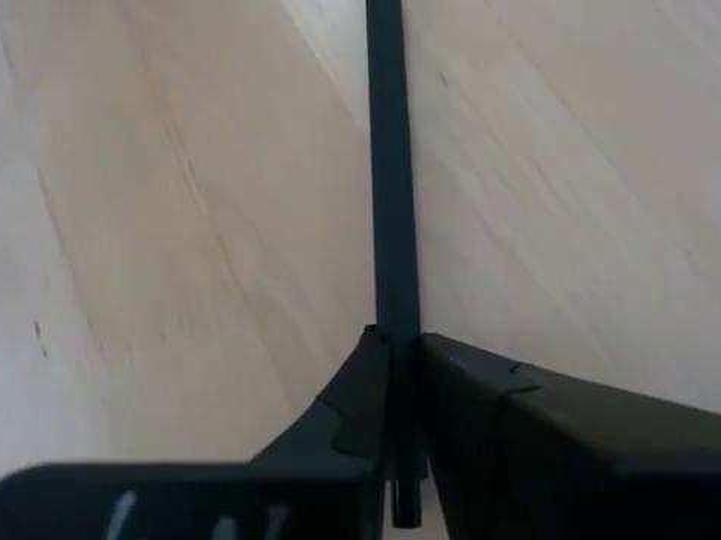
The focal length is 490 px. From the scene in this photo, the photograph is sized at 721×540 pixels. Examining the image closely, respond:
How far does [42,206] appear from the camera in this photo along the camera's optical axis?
0.142 metres

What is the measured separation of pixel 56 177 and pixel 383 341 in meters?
0.114

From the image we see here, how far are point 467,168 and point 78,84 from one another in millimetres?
123

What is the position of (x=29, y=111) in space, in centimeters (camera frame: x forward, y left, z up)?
(15.2, 10.5, 5.0)

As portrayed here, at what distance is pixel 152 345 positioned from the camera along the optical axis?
0.123 meters

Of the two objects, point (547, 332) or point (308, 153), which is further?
point (308, 153)

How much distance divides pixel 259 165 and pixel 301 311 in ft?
0.134

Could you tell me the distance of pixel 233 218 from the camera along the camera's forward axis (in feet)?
0.411

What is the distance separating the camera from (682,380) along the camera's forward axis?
93mm

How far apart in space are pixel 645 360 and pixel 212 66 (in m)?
0.132

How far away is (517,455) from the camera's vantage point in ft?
0.193

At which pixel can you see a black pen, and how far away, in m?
[392, 180], 0.114 m

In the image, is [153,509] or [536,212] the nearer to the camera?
[153,509]

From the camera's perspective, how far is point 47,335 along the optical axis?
0.430ft

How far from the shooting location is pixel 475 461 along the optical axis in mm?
71

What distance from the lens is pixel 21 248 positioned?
0.140 m

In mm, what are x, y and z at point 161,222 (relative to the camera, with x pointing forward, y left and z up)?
(130, 54, 13)

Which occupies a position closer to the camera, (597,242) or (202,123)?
(597,242)
